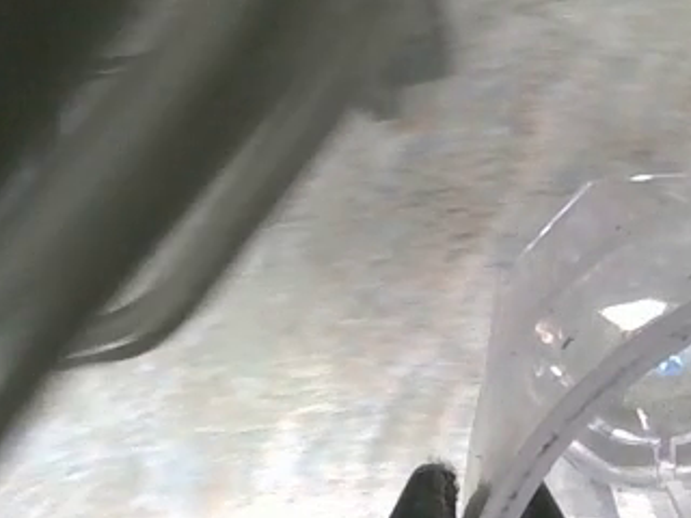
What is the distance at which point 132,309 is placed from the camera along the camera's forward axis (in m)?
0.181

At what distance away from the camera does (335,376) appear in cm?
17.7

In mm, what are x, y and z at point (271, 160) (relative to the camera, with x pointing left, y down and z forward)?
(15, -20, 172)

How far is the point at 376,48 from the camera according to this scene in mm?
166

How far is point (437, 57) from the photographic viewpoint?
0.541 ft

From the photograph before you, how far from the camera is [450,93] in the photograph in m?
0.165

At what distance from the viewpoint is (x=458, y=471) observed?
0.176 metres

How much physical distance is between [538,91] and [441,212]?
0.101 ft

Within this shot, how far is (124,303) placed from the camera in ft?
0.594

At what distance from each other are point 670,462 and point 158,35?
13.2cm

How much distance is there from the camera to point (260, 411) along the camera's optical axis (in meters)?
0.180

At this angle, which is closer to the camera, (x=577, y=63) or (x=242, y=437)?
(x=577, y=63)

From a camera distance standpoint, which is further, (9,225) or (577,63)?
(9,225)

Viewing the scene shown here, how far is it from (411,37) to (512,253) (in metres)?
0.048

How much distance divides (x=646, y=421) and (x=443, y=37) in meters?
0.085

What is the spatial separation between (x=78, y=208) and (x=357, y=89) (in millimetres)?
62

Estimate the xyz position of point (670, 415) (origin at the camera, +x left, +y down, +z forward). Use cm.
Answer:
(-6.3, 3.1, 16.0)

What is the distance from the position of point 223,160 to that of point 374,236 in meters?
0.034

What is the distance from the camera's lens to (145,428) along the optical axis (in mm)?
184

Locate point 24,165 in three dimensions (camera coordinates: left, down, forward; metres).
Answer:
(0.064, -0.019, 0.180)
